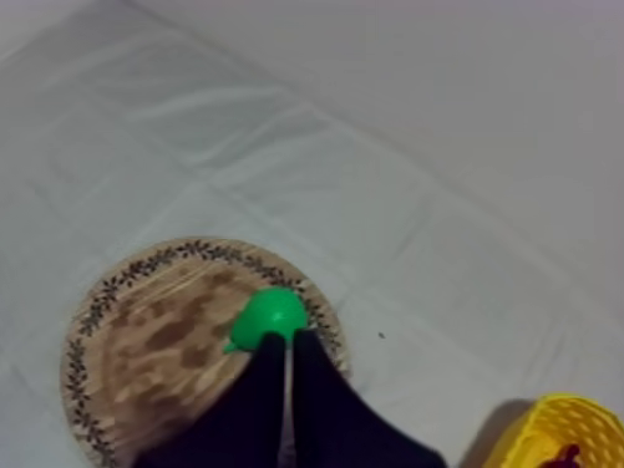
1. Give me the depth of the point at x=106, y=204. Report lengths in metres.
Approx. 0.571m.
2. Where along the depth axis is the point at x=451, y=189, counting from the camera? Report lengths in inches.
Approx. 25.7in.
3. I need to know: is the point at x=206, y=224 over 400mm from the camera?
Yes.
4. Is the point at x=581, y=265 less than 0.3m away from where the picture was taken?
No.
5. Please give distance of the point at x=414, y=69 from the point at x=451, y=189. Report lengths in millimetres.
Approx. 174mm.
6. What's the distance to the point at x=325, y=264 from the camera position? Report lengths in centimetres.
Approx. 56.7cm.
